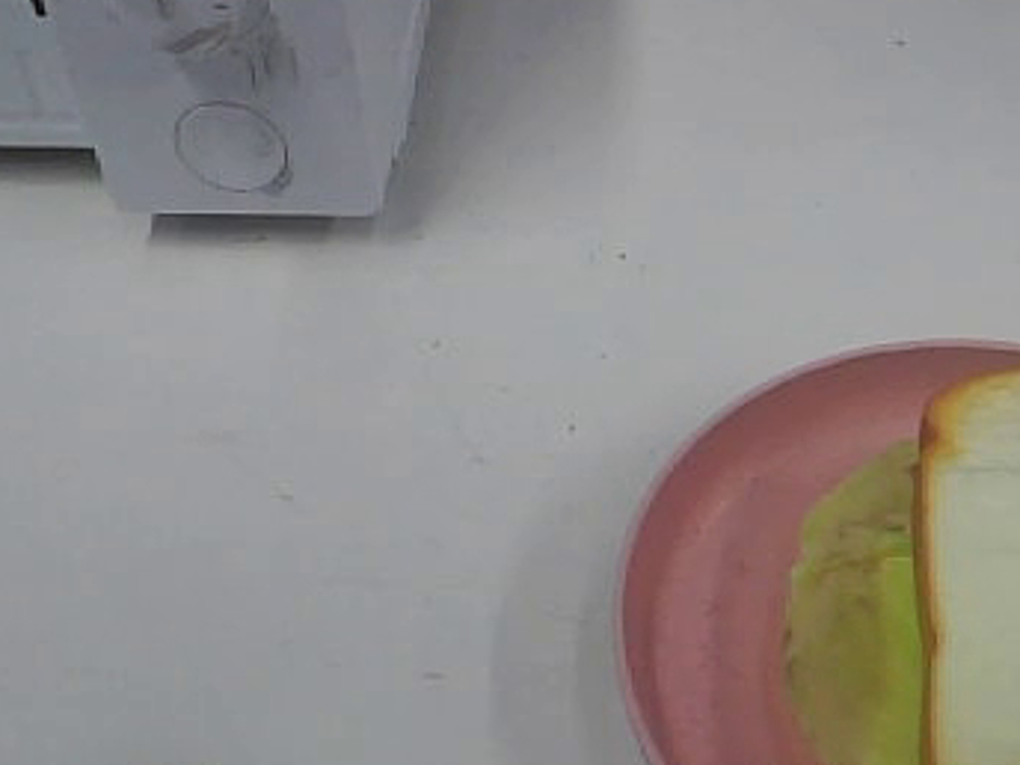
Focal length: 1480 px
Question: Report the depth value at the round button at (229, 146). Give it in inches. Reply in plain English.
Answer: Seen from the camera, the round button at (229, 146) lies at a depth of 19.4 inches.

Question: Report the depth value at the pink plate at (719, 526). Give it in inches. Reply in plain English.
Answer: Seen from the camera, the pink plate at (719, 526) lies at a depth of 17.4 inches.

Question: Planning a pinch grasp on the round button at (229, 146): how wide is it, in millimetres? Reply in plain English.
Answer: To fit around the round button at (229, 146), the fingers should spread 36 millimetres.

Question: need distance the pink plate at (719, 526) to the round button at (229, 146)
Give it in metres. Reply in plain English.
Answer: In the real scene, the pink plate at (719, 526) and the round button at (229, 146) are separated by 0.209 metres, point to point.

